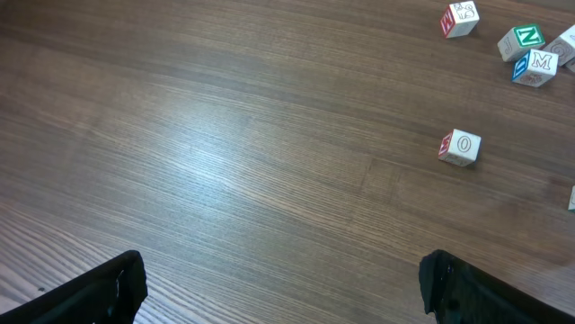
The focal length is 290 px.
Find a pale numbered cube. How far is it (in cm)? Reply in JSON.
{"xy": [535, 66], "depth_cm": 35.3}
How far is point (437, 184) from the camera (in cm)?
35.0
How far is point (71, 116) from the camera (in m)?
0.41
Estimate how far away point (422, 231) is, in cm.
33.7
